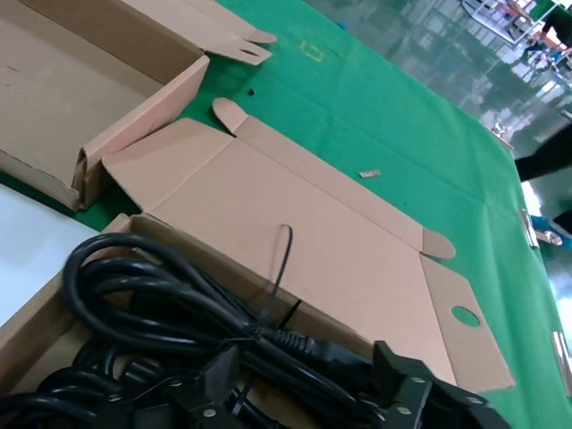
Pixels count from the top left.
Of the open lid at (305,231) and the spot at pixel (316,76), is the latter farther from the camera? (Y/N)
Y
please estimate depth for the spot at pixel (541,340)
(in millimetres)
396 millimetres
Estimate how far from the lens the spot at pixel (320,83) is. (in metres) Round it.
0.50 metres
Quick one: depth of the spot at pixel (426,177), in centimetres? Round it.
49 centimetres
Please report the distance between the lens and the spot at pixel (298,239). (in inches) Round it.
11 inches
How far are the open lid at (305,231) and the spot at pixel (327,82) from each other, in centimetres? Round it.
31 centimetres
